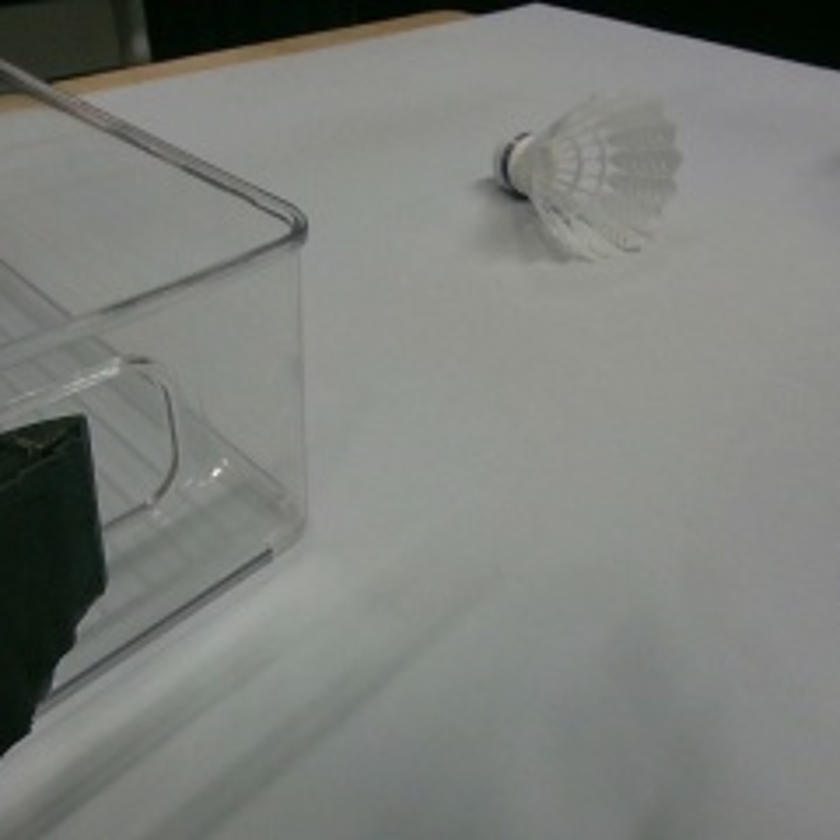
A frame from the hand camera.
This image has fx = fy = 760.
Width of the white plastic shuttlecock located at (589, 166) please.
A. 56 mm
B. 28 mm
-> A
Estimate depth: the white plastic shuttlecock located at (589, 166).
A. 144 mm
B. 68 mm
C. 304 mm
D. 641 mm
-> C
